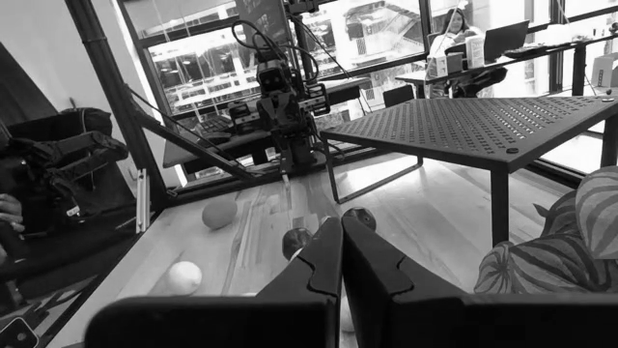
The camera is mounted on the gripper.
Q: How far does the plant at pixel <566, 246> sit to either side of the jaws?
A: Right 15.0 cm
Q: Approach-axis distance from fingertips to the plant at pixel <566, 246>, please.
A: 7.4 cm
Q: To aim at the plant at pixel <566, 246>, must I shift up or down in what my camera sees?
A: Down
